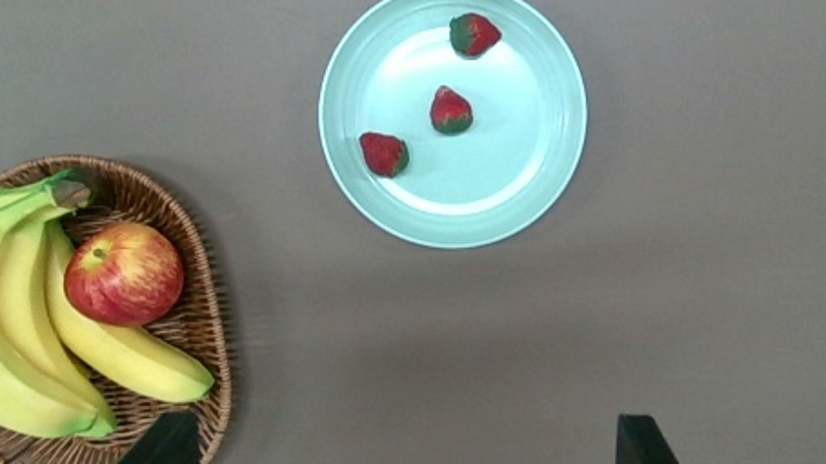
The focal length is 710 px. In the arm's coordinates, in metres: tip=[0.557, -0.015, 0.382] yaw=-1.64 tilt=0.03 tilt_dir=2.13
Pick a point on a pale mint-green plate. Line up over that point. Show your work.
Pale mint-green plate: at (472, 186)
Going straight down, the gripper lands at: (452, 192)
Offset right in the image ≈ 0.015 m
Offset up in the image ≈ 0.004 m
Image right, in the arm's axes = (cos(yaw), sin(yaw)) = (cos(-1.64), sin(-1.64)) = (-0.069, -0.998)
Image up, in the arm's axes = (-sin(yaw), cos(yaw)) = (0.998, -0.069)
Move = offset right × image right + offset up × image up = 0.015 × (-0.069, -0.998) + 0.004 × (0.998, -0.069) = (0.003, -0.015) m
Target = tip + move = (0.557, -0.015) + (0.003, -0.015) = (0.560, -0.030) m
Distance to move = √(0.003² + (-0.015)²) = 0.015 m
Lined up already (within 0.02 m)? 0.015 < 0.02, so yes
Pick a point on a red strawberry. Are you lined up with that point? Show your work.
Red strawberry: at (472, 31)
Going straight down, the gripper lands at: (452, 192)
Offset right in the image ≈ 0.017 m
Offset up in the image ≈ 0.120 m
Image right, in the arm's axes = (cos(yaw), sin(yaw)) = (cos(-1.64), sin(-1.64)) = (-0.069, -0.998)
Image up, in the arm's axes = (-sin(yaw), cos(yaw)) = (0.998, -0.069)
Move = offset right × image right + offset up × image up = 0.017 × (-0.069, -0.998) + 0.120 × (0.998, -0.069) = (0.119, -0.025) m
Target = tip + move = (0.557, -0.015) + (0.119, -0.025) = (0.676, -0.040) m
Distance to move = √(0.119² + (-0.025)²) = 0.122 m
Lined up (within 0.02 m)? 0.122 ≥ 0.02, so no
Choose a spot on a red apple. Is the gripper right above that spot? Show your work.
Red apple: at (124, 273)
Going straight down, the gripper lands at: (452, 192)
Offset right in the image ≈ -0.228 m
Offset up in the image ≈ -0.044 m
Image right, in the arm's axes = (cos(yaw), sin(yaw)) = (cos(-1.64), sin(-1.64)) = (-0.069, -0.998)
Image up, in the arm's axes = (-sin(yaw), cos(yaw)) = (0.998, -0.069)
Move = offset right × image right + offset up × image up = -0.228 × (-0.069, -0.998) + (-0.044) × (0.998, -0.069) = (-0.028, 0.231) m
Target = tip + move = (0.557, -0.015) + (-0.028, 0.231) = (0.529, 0.216) m
Distance to move = √((-0.028)² + 0.231²) = 0.233 m
Lined up (within 0.02 m)? 0.233 ≥ 0.02, so no
